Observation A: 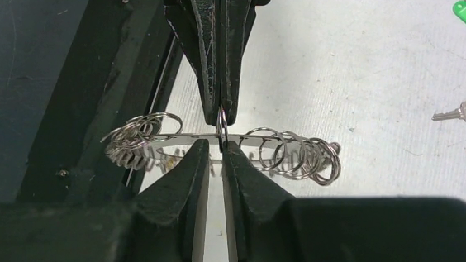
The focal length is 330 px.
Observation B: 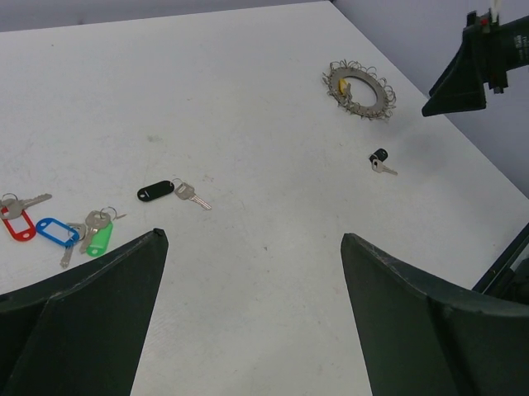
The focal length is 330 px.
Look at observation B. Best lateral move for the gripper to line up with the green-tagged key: left.
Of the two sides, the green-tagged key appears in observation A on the right.
